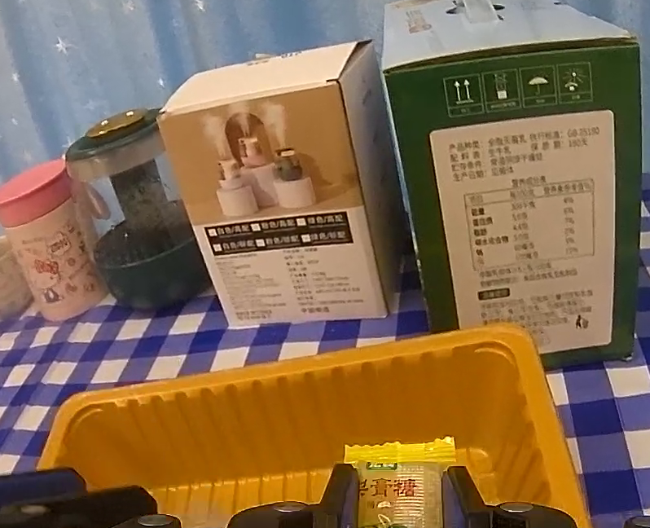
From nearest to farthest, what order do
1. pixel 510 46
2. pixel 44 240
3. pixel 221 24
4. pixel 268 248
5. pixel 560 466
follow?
1. pixel 560 466
2. pixel 510 46
3. pixel 268 248
4. pixel 44 240
5. pixel 221 24

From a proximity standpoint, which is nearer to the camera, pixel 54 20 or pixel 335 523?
pixel 335 523

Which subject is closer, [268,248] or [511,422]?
[511,422]

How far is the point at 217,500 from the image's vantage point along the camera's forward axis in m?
0.333

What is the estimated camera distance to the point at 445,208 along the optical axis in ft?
1.019

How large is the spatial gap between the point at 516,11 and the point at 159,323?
37.8cm

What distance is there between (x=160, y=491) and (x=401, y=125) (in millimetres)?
255

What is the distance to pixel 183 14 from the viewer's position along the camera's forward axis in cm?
70.1

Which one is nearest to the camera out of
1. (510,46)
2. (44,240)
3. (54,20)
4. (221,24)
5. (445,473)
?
(445,473)

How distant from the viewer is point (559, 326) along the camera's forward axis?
34.1 cm

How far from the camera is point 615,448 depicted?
0.972 feet

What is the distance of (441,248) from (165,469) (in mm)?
207

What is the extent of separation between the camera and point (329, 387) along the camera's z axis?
31.1 centimetres

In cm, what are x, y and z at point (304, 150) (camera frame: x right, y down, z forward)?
(-1.4, -7.4, 39.4)

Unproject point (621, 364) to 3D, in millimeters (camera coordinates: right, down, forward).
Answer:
(186, 61, 348)

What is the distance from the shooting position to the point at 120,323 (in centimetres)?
53.6

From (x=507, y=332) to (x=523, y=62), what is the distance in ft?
0.437

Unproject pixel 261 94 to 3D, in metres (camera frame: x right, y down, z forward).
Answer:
(-0.043, -0.109, 0.382)

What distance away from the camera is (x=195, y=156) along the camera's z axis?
415 mm

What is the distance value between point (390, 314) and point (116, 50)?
1.849 feet

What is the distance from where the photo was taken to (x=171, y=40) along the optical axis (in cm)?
72.7

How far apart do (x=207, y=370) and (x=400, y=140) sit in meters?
0.244
